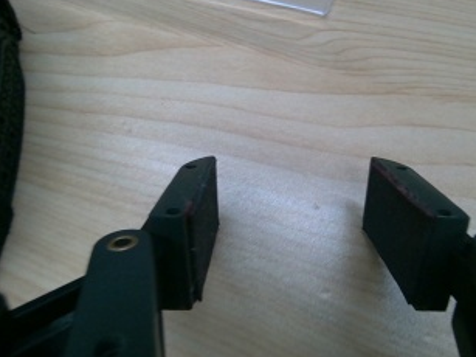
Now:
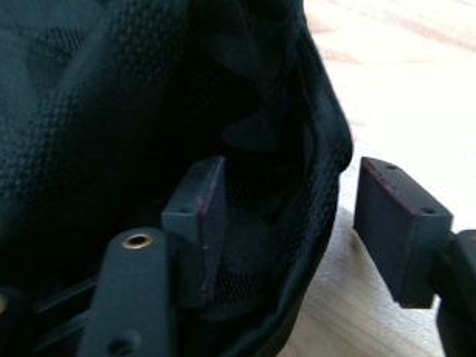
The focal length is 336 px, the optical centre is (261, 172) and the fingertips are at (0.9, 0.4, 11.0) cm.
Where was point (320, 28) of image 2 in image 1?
[70, 26]
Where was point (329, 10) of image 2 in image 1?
[82, 8]
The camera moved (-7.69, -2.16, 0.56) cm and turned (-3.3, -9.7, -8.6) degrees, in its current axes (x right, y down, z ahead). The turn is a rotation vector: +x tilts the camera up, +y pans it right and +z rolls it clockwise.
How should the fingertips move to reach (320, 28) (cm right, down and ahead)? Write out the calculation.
Same point in image 1: (70, 26)
Lens distortion: small
Corrected for the turn = (70, 26) rotated by (3.3, 9.7, 8.6) degrees = (158, -8)
Parallax in x = 158 - 320 = -162 px
Pixels from centre = 158 - 261 = -103 px
Depth = (focal length × move right - pixels from centre × move ahead) / parallax = (336 × (-7.69) - (-103) × 0.56) / (-162) = (-2583.84 - (-57.68)) / (-162) = -2526.16 / (-162) = 15.6 cm
Right of the camera = (x - centre x) × depth / focal length = (320 - 261) × 15.6 / 336 = 2.7 cm
Down from the camera = (y - centre y) × depth / focal length = (28 - 172) × 15.6 / 336 = -6.7 cm
Offset = (right, down, depth) - fingertips = (2.7, -6.7, 15.6) - (0.9, 0.4, 11.0) = (1.8, -7.1, 4.6) cm
Would closing now pinch that exact spot? no
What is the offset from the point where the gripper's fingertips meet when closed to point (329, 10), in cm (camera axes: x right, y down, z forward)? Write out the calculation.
Same point in image 1: (82, 8)
Lens distortion: small
Corrected for the turn = (82, 8) rotated by (3.3, 9.7, 8.6) degrees = (171, -25)
Parallax in x = 171 - 329 = -158 px
Pixels from centre = 171 - 261 = -90 px
Depth = (focal length × move right - pixels from centre × move ahead) / parallax = (336 × (-7.69) - (-90) × 0.56) / (-158) = (-2583.84 - (-50.4)) / (-158) = -2533.44 / (-158) = 16.0 cm
Right of the camera = (x - centre x) × depth / focal length = (329 - 261) × 16.0 / 336 = 3.2 cm
Down from the camera = (y - centre y) × depth / focal length = (10 - 172) × 16.0 / 336 = -7.7 cm
Offset = (right, down, depth) - fingertips = (3.2, -7.7, 16.0) - (0.9, 0.4, 11.0) = (2.3, -8.1, 5.0) cm
Would closing now pinch that exact spot? no
